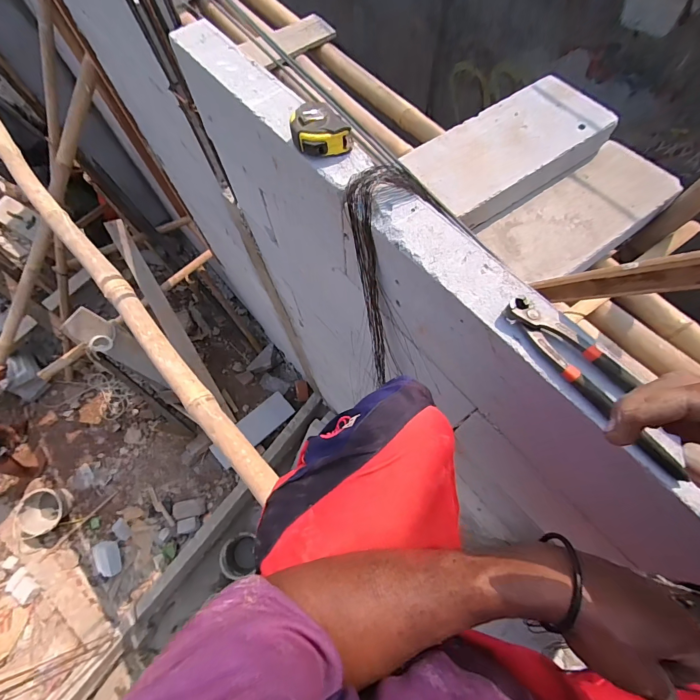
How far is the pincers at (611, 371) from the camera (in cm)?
37.1
